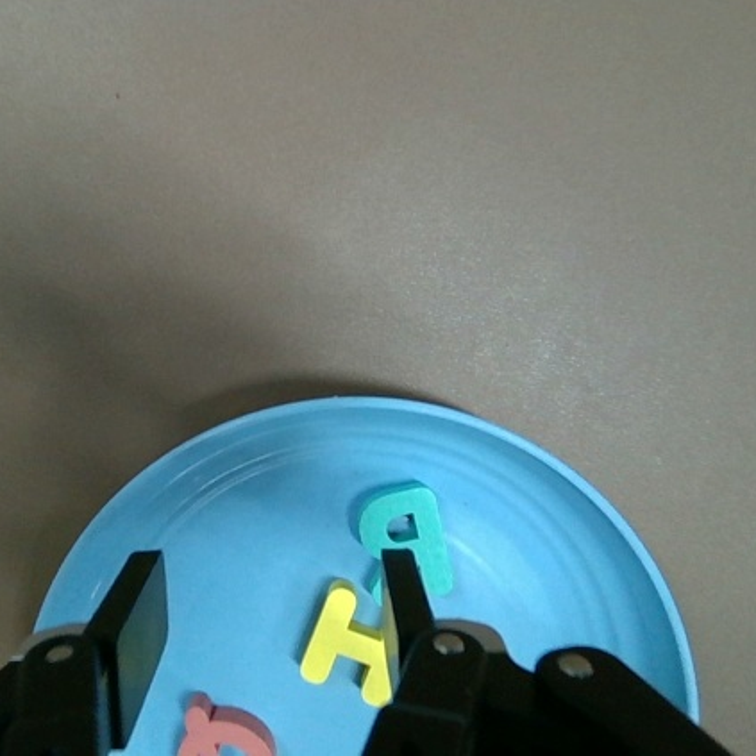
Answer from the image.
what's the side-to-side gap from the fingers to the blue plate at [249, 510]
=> Left: 0.010 m
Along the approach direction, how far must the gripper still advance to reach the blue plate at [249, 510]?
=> 0.049 m
